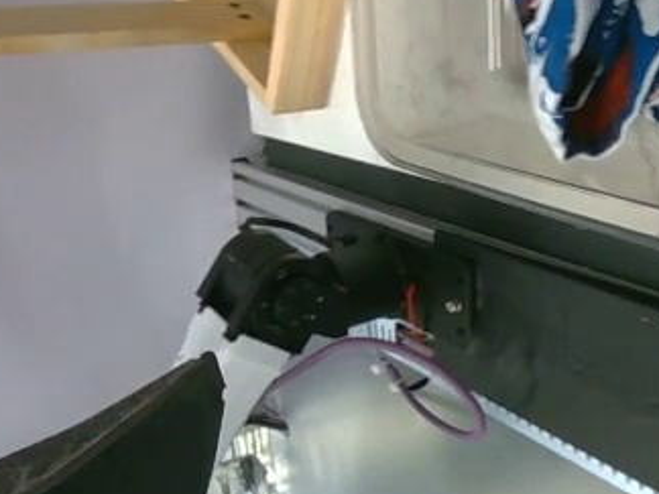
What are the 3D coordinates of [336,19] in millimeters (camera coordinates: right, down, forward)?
(7, -180, 641)

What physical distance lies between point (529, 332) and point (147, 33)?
1.316ft

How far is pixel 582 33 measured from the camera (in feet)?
0.840

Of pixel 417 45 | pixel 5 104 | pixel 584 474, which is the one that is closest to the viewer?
pixel 584 474

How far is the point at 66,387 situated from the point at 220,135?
0.308m

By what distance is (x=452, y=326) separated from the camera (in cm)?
58.6

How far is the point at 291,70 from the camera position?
0.654m

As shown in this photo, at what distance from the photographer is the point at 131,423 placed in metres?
0.114

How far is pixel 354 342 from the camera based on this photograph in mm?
713

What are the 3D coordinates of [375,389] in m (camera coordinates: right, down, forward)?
(0.043, 0.130, 0.730)

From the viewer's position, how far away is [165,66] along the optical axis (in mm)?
836

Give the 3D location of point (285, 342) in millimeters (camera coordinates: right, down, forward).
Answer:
(-29, 67, 570)

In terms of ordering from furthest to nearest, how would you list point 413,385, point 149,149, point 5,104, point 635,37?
point 149,149, point 5,104, point 413,385, point 635,37

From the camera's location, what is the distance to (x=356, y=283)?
598mm

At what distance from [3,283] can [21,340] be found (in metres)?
0.062

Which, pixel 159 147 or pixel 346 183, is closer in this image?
pixel 346 183

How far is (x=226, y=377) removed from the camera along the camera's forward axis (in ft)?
1.839

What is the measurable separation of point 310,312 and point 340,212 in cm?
15.6

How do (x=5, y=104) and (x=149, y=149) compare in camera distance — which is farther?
(x=149, y=149)

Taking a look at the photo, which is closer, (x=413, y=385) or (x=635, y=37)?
(x=635, y=37)

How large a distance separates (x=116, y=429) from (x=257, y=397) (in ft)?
1.555

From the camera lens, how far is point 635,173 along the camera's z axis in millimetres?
410

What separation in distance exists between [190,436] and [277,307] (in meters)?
0.417
